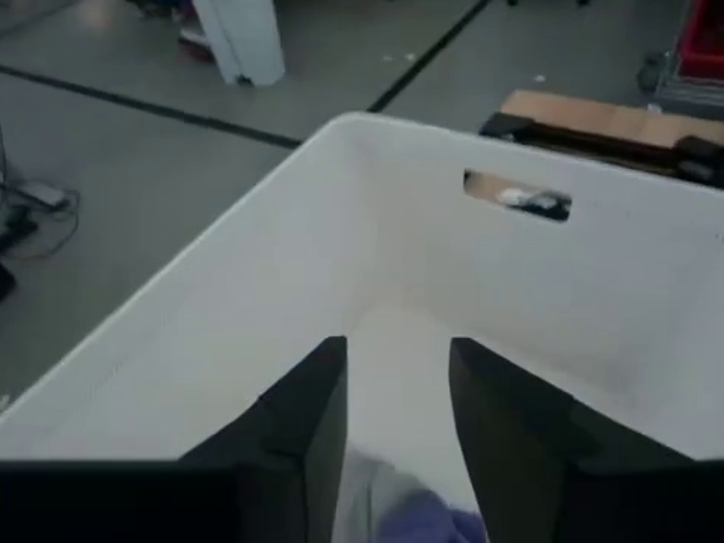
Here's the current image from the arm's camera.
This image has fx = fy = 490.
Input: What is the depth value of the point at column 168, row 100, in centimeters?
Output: roughly 262.3 centimeters
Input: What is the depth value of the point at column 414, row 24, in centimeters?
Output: roughly 282.7 centimeters
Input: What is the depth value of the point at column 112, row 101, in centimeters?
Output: roughly 280.1 centimeters
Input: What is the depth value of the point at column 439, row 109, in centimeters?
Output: roughly 216.9 centimeters
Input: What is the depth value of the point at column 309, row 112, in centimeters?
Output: roughly 232.9 centimeters
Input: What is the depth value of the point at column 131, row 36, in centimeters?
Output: roughly 329.8 centimeters
